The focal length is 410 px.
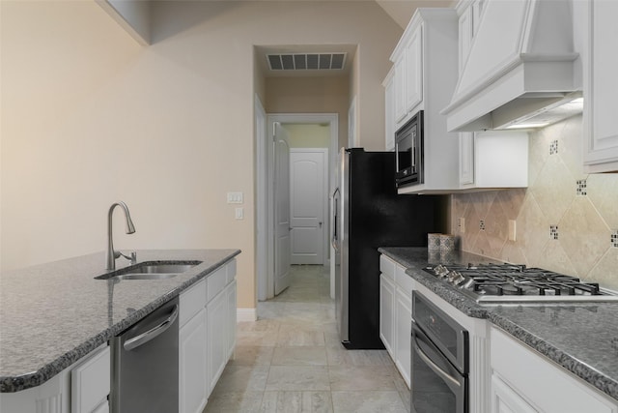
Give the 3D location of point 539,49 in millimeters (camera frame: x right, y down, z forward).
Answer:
(720, -489, 1269)

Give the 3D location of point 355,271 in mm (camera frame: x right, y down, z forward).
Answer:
(374, 517, 3240)

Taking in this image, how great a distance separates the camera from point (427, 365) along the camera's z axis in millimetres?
1718

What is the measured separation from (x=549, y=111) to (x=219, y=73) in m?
3.22

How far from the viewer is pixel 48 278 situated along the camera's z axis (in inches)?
69.1

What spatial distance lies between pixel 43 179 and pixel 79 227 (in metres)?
0.60

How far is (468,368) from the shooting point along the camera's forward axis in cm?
138

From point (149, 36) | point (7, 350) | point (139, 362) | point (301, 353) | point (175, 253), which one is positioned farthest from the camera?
point (149, 36)

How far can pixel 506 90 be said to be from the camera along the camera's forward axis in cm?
134

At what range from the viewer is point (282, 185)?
207 inches

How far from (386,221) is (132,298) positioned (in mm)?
2224

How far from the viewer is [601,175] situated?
1.56 metres

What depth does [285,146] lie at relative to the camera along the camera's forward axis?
219 inches

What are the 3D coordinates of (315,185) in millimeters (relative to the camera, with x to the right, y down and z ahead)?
(122, -411, 7852)

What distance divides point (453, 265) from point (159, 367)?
4.97 feet

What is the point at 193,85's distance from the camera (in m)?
4.04

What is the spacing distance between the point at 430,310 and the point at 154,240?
3106 millimetres

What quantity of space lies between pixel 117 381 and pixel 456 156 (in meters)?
2.13

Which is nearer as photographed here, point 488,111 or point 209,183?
point 488,111

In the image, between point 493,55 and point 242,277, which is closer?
point 493,55

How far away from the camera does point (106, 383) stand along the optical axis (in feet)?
3.58

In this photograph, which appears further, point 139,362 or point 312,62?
point 312,62

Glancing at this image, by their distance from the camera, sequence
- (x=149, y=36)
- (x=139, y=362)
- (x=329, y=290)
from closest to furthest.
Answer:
(x=139, y=362) → (x=149, y=36) → (x=329, y=290)
